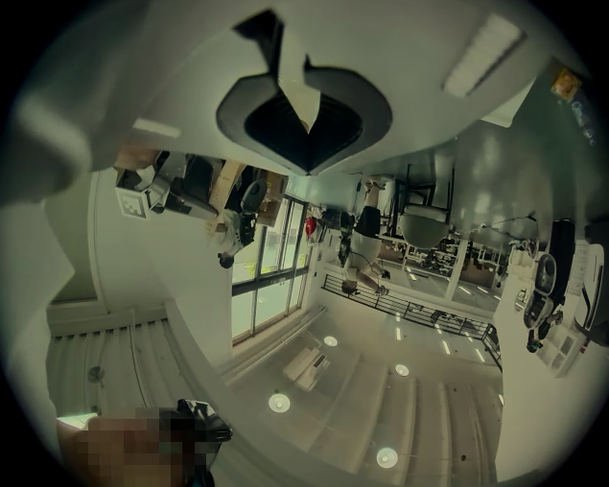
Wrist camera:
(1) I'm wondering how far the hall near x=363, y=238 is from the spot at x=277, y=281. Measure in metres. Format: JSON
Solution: {"value_m": 3.36}
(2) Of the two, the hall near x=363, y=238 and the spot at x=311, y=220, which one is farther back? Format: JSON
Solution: {"value": "spot at x=311, y=220"}
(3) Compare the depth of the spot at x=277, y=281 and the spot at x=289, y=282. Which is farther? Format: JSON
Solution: {"value": "spot at x=289, y=282"}
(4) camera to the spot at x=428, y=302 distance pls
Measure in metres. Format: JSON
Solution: {"value_m": 4.22}
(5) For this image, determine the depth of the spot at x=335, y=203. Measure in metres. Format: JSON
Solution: {"value_m": 4.19}
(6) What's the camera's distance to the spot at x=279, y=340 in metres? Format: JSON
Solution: {"value_m": 4.42}
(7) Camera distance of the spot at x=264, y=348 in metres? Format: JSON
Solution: {"value_m": 4.05}
